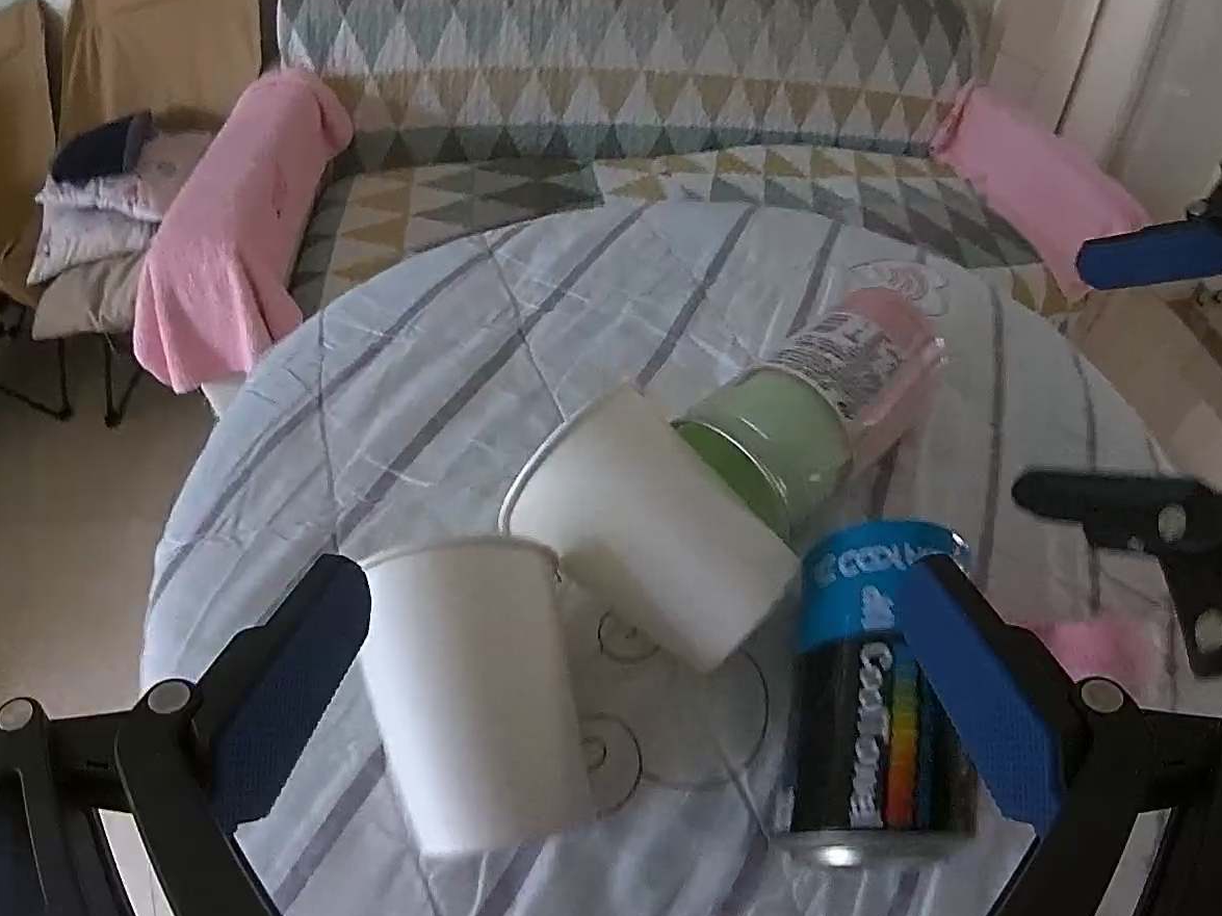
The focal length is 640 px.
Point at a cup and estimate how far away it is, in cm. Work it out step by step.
Location: (635, 518)
Endpoints: (547, 439), (749, 634)
Size in pixels = √((749 - 547)² + (634 - 439)²) = 281 px
True size ≈ 8.7 cm
Distance from the camera = focal length · true size / size in pixels = 640 · 8.7 / 281 = 19.8 cm
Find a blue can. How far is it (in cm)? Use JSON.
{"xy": [879, 781], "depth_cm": 13.7}
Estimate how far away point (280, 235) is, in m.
0.783
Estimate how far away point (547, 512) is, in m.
0.198
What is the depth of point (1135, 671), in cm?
15.4
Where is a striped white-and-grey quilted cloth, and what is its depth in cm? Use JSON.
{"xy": [393, 419], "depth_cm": 27.6}
